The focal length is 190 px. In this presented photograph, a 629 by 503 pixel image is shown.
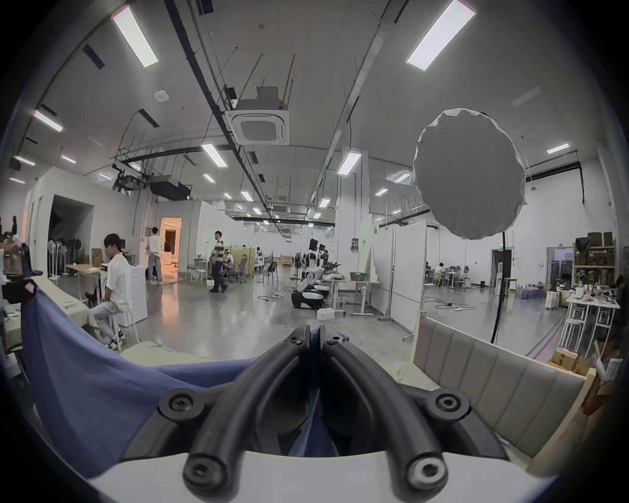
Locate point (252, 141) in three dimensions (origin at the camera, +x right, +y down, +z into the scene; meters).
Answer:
(-1.198, -2.134, 3.079)

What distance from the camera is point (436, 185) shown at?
1070 mm

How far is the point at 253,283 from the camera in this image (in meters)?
6.69

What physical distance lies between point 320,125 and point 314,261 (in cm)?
432.9

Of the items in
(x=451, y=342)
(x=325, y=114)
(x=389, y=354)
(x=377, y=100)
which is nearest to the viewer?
(x=451, y=342)

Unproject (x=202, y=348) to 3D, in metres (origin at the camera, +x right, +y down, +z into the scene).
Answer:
(-1.370, 1.185, 1.823)

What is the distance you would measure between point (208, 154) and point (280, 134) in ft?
6.87

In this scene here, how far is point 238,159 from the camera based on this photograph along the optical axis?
4.40m

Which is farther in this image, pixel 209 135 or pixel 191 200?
pixel 191 200

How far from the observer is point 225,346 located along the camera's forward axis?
199.6cm

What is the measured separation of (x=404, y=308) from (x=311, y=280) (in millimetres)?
2103

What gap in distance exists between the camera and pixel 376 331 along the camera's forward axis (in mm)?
2819

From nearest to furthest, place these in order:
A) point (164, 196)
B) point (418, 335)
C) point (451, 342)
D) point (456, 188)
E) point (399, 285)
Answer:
point (451, 342) < point (456, 188) < point (418, 335) < point (399, 285) < point (164, 196)

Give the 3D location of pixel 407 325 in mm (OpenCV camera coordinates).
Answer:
(1542, 1227, 2707)

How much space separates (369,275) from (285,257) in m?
4.94

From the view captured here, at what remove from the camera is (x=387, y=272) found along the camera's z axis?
142.83 inches

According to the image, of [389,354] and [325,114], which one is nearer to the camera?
[389,354]

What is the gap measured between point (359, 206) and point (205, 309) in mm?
5673

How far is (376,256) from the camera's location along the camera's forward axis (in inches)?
164.83

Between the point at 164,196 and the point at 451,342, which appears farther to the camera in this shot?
the point at 164,196

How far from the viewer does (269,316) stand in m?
3.37

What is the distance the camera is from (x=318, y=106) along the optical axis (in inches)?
164.29

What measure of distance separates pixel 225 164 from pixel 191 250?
381.4cm
